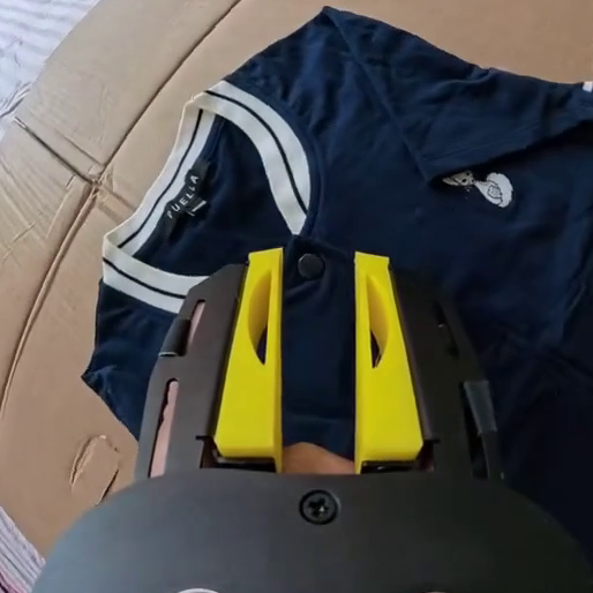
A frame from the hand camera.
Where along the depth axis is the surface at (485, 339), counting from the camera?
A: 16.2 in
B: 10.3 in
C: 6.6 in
B
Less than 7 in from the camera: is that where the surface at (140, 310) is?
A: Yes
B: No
B
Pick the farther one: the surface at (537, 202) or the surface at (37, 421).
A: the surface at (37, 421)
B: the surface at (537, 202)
A
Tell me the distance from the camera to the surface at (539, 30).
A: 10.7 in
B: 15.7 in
A
